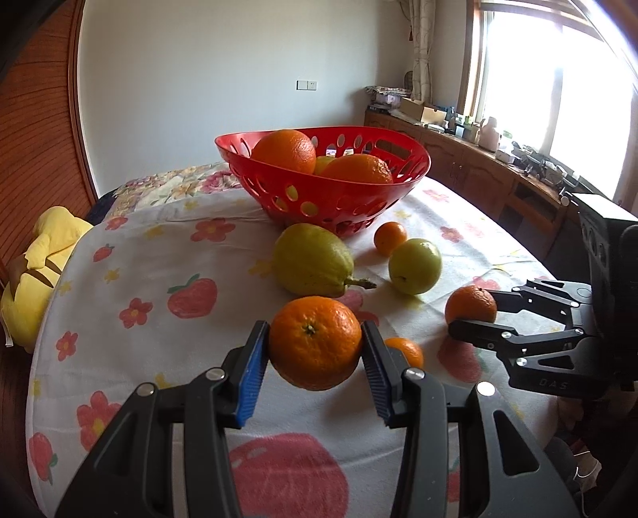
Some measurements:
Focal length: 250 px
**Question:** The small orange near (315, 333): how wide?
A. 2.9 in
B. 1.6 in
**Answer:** B.

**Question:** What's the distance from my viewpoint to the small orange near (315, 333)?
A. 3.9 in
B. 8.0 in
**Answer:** A.

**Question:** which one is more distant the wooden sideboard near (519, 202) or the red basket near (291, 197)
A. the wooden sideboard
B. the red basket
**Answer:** A.

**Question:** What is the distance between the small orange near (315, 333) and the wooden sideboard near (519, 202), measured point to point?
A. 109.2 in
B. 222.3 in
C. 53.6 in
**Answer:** C.

